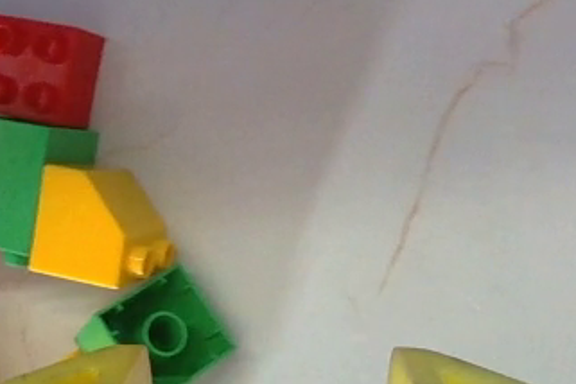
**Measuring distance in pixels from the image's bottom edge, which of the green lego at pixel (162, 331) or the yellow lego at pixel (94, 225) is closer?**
the green lego

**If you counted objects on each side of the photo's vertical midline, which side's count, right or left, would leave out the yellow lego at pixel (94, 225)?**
right

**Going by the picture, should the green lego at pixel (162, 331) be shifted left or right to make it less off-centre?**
right

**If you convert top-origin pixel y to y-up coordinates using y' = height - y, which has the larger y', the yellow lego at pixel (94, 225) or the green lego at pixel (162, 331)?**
the yellow lego

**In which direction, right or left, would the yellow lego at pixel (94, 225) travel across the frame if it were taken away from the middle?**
left

